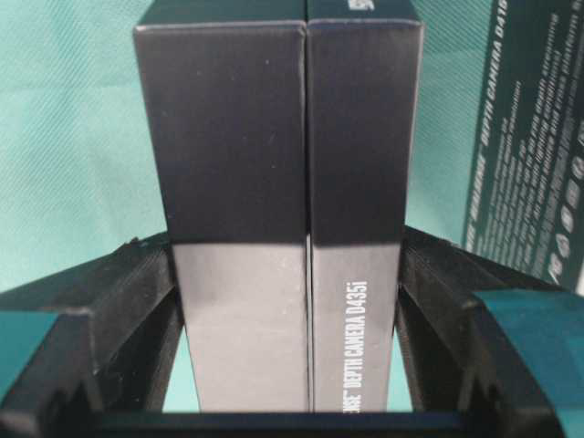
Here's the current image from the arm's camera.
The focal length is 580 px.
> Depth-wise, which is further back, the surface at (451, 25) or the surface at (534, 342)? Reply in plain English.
The surface at (451, 25) is more distant.
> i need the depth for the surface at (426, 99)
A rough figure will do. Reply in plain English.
The surface at (426, 99) sits about 21 centimetres away.
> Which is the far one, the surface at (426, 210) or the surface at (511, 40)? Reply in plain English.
the surface at (426, 210)
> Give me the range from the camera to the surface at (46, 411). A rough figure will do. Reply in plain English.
8 centimetres.
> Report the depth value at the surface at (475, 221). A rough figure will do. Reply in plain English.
It's about 23 centimetres away.
